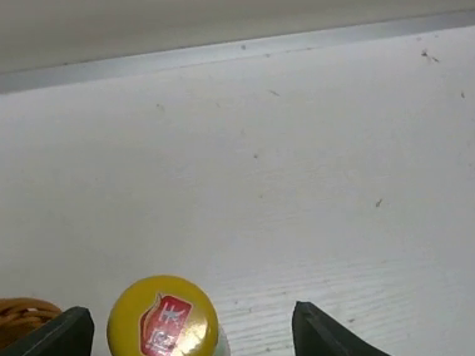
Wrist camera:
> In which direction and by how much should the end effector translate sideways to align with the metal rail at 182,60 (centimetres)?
Left 1.3cm
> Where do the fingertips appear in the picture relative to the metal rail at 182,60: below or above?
Below
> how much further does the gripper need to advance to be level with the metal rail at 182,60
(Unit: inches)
Approximately 11.5in
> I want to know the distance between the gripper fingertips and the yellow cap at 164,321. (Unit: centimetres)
Approximately 0.9cm
